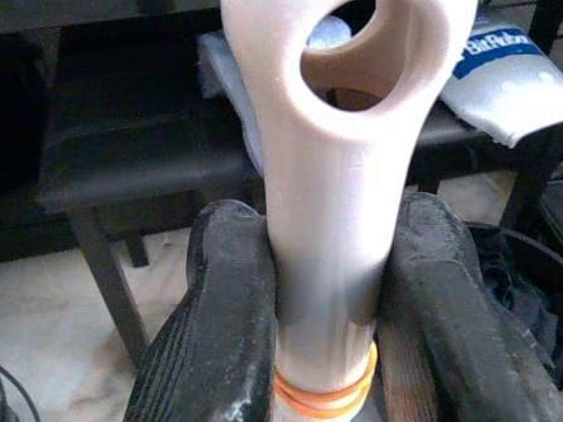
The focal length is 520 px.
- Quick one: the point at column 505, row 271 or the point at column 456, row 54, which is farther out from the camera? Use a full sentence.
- Between the point at column 505, row 271 and the point at column 456, row 54, the one that lies farther from the camera is the point at column 505, row 271.
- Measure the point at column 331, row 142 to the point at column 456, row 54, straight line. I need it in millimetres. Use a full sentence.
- Measured in 3D, the distance from the point at column 331, row 142 to the point at column 456, row 54 is 19mm.
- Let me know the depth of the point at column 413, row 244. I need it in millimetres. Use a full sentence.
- The point at column 413, row 244 sits 83mm from the camera.
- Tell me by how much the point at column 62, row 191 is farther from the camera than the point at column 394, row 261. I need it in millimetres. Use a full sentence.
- Along the optical axis, the point at column 62, row 191 is offset behind the point at column 394, row 261 by 454mm.
